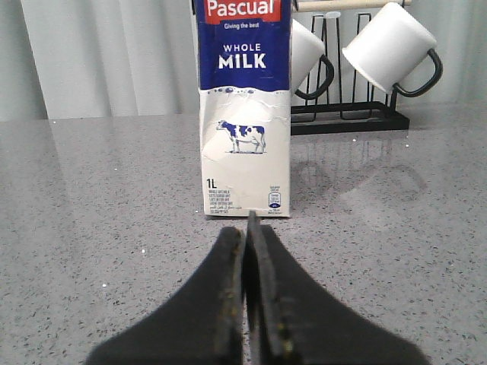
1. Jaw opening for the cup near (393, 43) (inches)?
4.6 in
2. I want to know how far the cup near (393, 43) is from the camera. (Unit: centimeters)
47.2 cm
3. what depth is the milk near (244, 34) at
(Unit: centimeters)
26.9 cm
